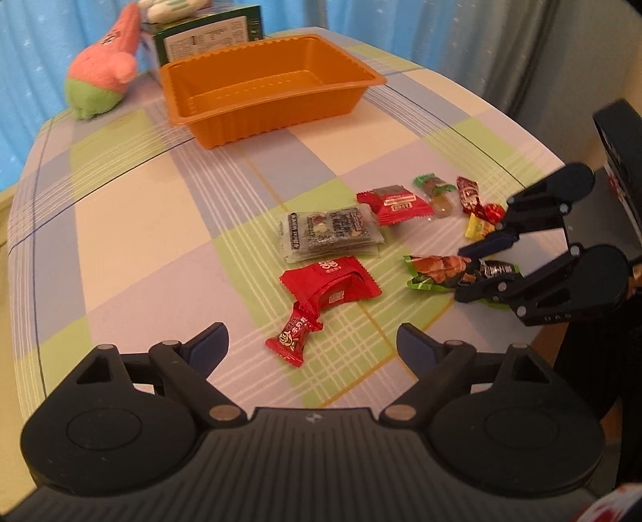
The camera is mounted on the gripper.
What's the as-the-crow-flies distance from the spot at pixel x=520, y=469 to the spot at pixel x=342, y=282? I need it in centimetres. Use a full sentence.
The vector from the spot at pixel x=520, y=469 to the spot at pixel x=342, y=282 has a length of 18.6 centimetres.

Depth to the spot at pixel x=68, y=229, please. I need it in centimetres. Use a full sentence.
The distance from the camera to the spot at pixel x=68, y=229 is 27.1 centimetres.

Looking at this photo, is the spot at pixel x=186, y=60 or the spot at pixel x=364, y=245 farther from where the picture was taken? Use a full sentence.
Out of the spot at pixel x=186, y=60 and the spot at pixel x=364, y=245, the one further from the camera is the spot at pixel x=186, y=60.

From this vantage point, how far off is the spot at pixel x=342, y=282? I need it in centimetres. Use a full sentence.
The distance between the lens and the spot at pixel x=342, y=282 is 21.9 centimetres.

